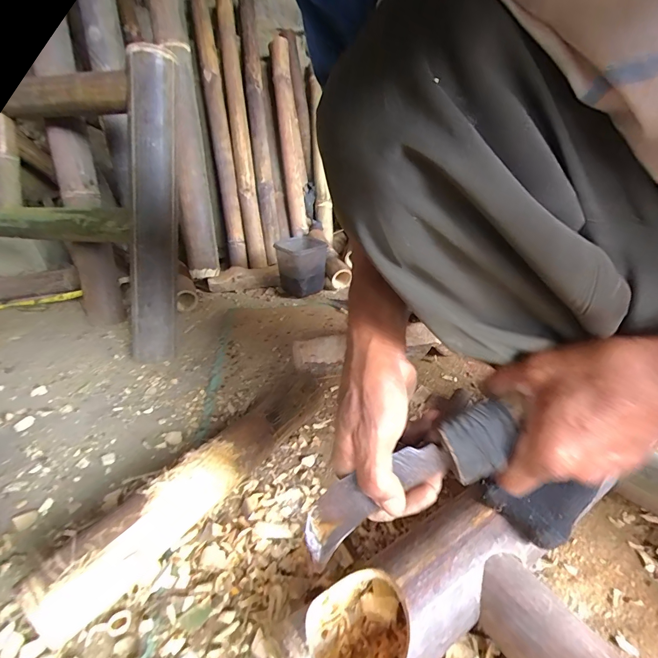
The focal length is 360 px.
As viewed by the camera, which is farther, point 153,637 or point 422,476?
point 153,637

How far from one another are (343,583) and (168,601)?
0.543 ft

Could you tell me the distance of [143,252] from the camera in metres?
0.590

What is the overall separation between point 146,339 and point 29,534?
1.034 ft

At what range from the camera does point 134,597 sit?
0.322m

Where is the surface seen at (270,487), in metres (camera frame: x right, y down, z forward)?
(-0.069, 0.187, 0.426)

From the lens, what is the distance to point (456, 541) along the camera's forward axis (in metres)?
0.298

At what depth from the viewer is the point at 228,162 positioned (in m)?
1.048

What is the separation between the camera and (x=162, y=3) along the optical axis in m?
0.742

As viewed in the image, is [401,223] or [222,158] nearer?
[401,223]

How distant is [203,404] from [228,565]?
25.8 centimetres

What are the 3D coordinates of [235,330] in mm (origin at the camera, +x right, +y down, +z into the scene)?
(-194, 3, 753)

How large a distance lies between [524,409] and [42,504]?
514mm

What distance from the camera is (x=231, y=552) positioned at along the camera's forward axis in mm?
358

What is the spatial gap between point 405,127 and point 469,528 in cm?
31.1

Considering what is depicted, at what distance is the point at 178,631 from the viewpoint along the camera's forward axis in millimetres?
307

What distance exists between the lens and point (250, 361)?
651mm

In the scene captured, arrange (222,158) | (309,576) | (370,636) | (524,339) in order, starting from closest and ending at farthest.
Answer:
(524,339)
(370,636)
(309,576)
(222,158)

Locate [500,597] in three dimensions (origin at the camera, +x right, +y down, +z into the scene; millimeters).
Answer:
(129, 203, 273)

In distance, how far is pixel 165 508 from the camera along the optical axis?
1.149ft

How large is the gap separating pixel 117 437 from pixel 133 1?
1229 millimetres

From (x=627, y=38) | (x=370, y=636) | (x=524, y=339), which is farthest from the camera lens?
(x=370, y=636)

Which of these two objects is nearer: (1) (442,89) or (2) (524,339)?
(1) (442,89)
